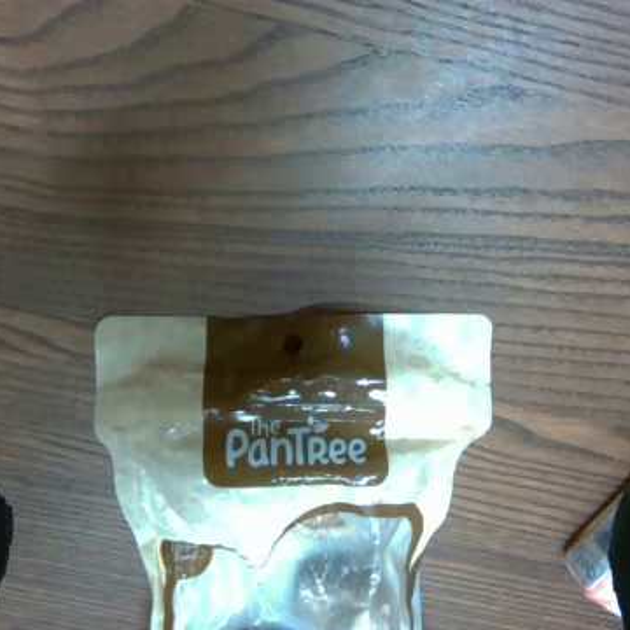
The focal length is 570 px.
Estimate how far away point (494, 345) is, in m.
0.23
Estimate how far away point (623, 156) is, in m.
0.21
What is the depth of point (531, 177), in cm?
21.0
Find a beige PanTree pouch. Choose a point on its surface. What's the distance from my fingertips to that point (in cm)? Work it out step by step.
Where the fingertips would meet: pixel (296, 517), depth ~ 9.5 cm
Beige PanTree pouch: pixel (289, 422), depth ~ 21.5 cm
Ahead = object depth - fingertip depth = 21.5 - 9.5 = 12.0 cm
Right of the fingertips ~ -0.4 cm
Down from the fingertips ~ 0.6 cm
Straight-line distance = sqrt(ahead**2 + right**2 + down**2) = sqrt(12.0**2 + (-0.4)**2 + 0.6**2) = 12.0 cm
